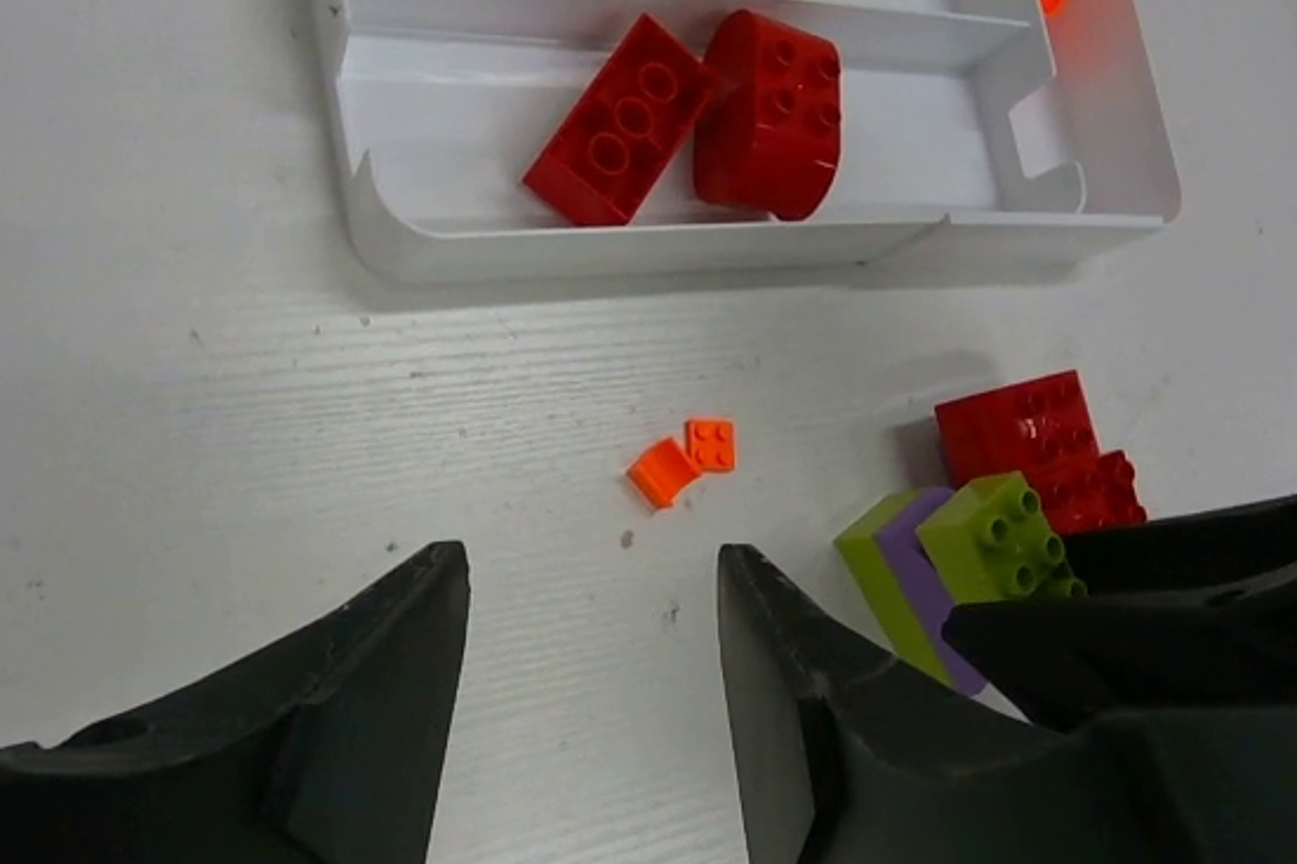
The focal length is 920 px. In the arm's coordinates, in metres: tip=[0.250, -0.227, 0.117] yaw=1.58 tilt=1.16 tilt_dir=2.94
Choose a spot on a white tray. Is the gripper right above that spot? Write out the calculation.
White tray: pixel (460, 50)
Going straight down, the gripper lands at: (435, 608)
Error right in the image: about -0.002 m
Error up in the image: about 0.165 m
Image right, in the arm's axes = (cos(yaw), sin(yaw)) = (cos(1.58), sin(1.58)) = (-0.009, 1.000)
Image up, in the arm's axes = (-sin(yaw), cos(yaw)) = (-1.000, -0.009)
Move = error right * image right + error up * image up = -0.002 * (-0.009, 1.000) + 0.165 * (-1.000, -0.009) = (-0.165, -0.003) m
Goal = tip + move = (0.250, -0.227) + (-0.165, -0.003) = (0.085, -0.230) m
Distance to move = sqrt((-0.165)^2 + (-0.003)^2) = 0.165 m
Lined up (within 0.02 m)? 0.165 >= 0.02, so no
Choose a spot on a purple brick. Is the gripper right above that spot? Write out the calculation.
Purple brick: pixel (900, 545)
Going straight down, the gripper lands at: (435, 608)
Error right in the image: about 0.140 m
Error up in the image: about 0.021 m
Image right, in the arm's axes = (cos(yaw), sin(yaw)) = (cos(1.58), sin(1.58)) = (-0.009, 1.000)
Image up, in the arm's axes = (-sin(yaw), cos(yaw)) = (-1.000, -0.009)
Move = error right * image right + error up * image up = 0.140 * (-0.009, 1.000) + 0.021 * (-1.000, -0.009) = (-0.022, 0.140) m
Goal = tip + move = (0.250, -0.227) + (-0.022, 0.140) = (0.228, -0.087) m
Distance to move = sqrt((-0.022)^2 + 0.140^2) = 0.142 m
Lined up (within 0.02 m)? 0.142 >= 0.02, so no
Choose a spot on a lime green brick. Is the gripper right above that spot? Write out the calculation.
Lime green brick: pixel (994, 549)
Going straight down, the gripper lands at: (435, 608)
Error right in the image: about 0.148 m
Error up in the image: about 0.017 m
Image right, in the arm's axes = (cos(yaw), sin(yaw)) = (cos(1.58), sin(1.58)) = (-0.009, 1.000)
Image up, in the arm's axes = (-sin(yaw), cos(yaw)) = (-1.000, -0.009)
Move = error right * image right + error up * image up = 0.148 * (-0.009, 1.000) + 0.017 * (-1.000, -0.009) = (-0.018, 0.148) m
Goal = tip + move = (0.250, -0.227) + (-0.018, 0.148) = (0.232, -0.079) m
Distance to move = sqrt((-0.018)^2 + 0.148^2) = 0.149 m
Lined up (within 0.02 m)? 0.149 >= 0.02, so no
